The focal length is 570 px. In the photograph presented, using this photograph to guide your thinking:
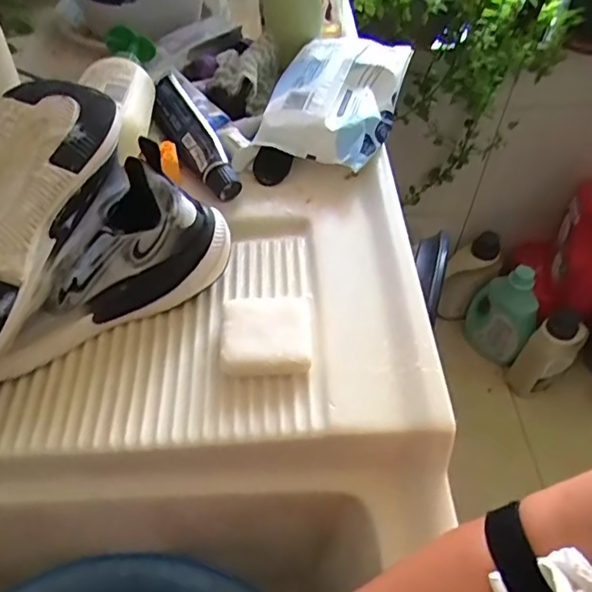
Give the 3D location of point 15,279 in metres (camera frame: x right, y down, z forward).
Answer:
(-0.177, -0.010, 0.362)

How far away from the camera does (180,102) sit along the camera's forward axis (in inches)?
22.39

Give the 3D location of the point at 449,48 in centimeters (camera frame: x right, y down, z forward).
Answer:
(29.6, -47.6, 110.5)

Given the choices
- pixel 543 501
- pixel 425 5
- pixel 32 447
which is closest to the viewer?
pixel 543 501

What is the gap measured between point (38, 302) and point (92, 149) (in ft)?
0.36

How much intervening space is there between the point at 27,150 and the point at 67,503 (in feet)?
0.82

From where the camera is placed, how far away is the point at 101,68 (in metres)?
0.55

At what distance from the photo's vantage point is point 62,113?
40.3cm

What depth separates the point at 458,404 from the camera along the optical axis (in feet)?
5.00

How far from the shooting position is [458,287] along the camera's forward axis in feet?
5.38

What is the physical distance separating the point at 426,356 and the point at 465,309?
4.408ft

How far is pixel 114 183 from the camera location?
1.463ft

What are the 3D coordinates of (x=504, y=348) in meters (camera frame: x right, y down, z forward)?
(0.638, 0.162, 1.758)

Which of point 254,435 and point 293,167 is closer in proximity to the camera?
point 254,435

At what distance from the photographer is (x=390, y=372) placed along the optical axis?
41.5cm

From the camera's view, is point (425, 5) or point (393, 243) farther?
point (425, 5)

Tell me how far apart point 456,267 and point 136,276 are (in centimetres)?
130.5

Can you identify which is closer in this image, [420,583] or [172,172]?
[420,583]

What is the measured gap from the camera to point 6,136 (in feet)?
1.31

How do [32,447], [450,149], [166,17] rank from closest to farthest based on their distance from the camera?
[32,447] < [166,17] < [450,149]

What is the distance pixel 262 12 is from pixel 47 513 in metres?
0.55

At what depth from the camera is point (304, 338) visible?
16.82 inches

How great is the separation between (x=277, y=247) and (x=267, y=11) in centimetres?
30.9
